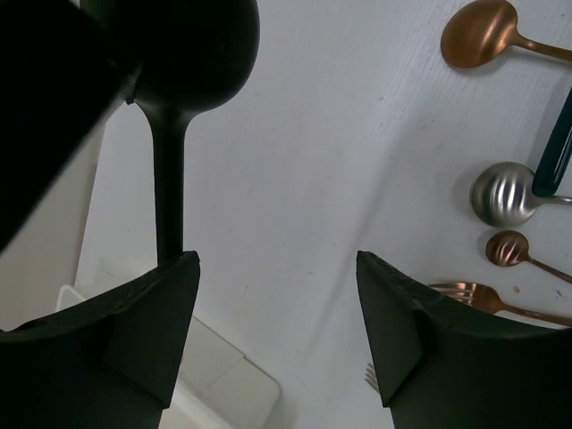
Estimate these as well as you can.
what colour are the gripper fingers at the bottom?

the gripper fingers are black.

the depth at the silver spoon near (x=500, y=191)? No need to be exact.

Approx. 25 cm

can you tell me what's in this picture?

a black gripper is over a white surface with copper and silver spoons and forks on the right, a big dark rounded object with a thin stem at the upper left, and a white tray-like item at the lower left.

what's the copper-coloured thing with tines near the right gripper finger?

it's a fork.

